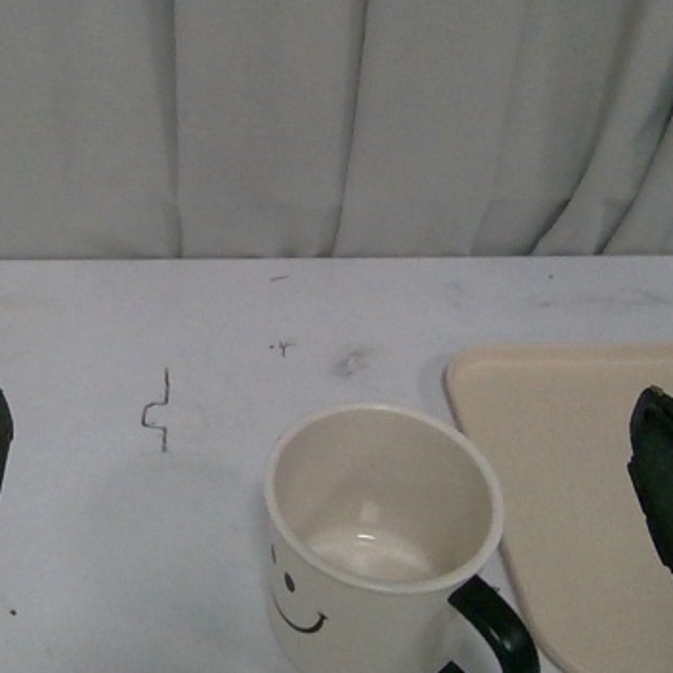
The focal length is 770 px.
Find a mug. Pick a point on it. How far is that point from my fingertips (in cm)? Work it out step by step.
Where the fingertips would meet: pixel (301, 393), depth ~ 10.2 cm
Mug: pixel (381, 498), depth ~ 36.6 cm
Ahead = object depth - fingertip depth = 36.6 - 10.2 = 26.4 cm
Right of the fingertips ~ 6.2 cm
Down from the fingertips ~ 10.6 cm
Straight-line distance = sqrt(ahead**2 + right**2 + down**2) = sqrt(26.4**2 + 6.2**2 + 10.6**2) = 29.1 cm
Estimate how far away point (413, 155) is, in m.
0.529
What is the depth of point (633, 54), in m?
0.490
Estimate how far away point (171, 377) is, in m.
0.479
